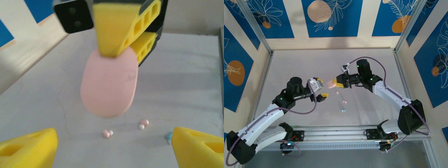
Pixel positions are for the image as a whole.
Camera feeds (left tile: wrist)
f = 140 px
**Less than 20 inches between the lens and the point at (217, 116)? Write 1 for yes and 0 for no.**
1

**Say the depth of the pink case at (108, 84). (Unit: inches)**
3.8 inches.

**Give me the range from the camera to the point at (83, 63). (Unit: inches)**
22.2 inches.

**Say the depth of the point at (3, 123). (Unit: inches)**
16.6 inches.

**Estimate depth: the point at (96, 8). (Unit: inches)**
3.8 inches.

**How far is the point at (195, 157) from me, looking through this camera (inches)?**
2.6 inches.

